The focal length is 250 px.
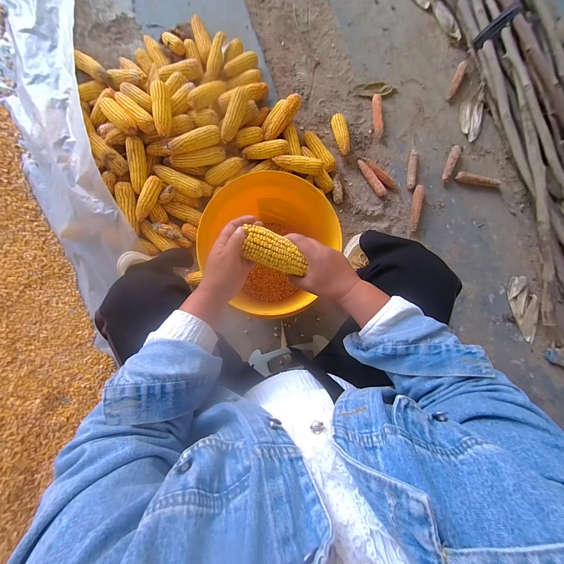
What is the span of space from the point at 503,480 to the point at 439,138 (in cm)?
105.1

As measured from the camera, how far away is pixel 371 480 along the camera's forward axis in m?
0.169

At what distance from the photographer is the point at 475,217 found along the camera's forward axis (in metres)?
0.874

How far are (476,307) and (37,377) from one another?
1.456 metres

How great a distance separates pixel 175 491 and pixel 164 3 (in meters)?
1.386

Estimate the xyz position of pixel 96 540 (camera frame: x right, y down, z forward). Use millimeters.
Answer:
(-121, 169, 163)

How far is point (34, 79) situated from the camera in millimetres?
801

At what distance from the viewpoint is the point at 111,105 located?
0.742 metres

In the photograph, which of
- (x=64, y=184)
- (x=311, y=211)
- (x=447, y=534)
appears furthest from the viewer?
(x=64, y=184)

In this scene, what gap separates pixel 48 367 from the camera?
79.0 cm

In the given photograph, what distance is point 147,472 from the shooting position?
237 mm

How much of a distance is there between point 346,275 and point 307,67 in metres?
0.917

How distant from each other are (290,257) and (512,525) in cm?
32.9

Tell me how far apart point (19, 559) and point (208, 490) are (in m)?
0.139

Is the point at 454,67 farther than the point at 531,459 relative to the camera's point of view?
Yes

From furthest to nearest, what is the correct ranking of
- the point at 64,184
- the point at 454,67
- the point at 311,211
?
the point at 454,67, the point at 64,184, the point at 311,211

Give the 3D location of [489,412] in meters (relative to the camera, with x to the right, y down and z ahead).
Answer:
(0.202, 0.128, 0.243)

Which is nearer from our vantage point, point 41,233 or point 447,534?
point 447,534

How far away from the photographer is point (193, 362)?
1.034 ft

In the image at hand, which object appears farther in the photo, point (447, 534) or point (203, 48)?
point (203, 48)

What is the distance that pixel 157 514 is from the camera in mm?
162

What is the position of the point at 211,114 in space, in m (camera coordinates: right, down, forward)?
(-0.218, -0.518, 0.772)

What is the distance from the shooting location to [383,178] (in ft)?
2.832
